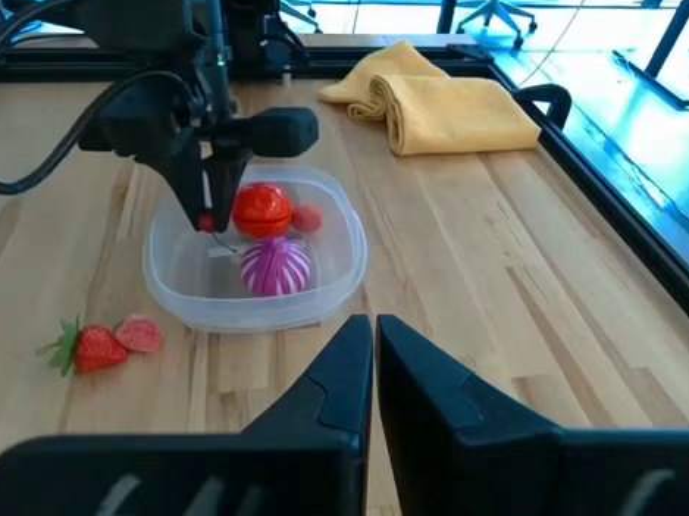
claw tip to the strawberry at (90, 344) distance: 11 in
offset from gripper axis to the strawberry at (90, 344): 7 in to the left; 5 in down
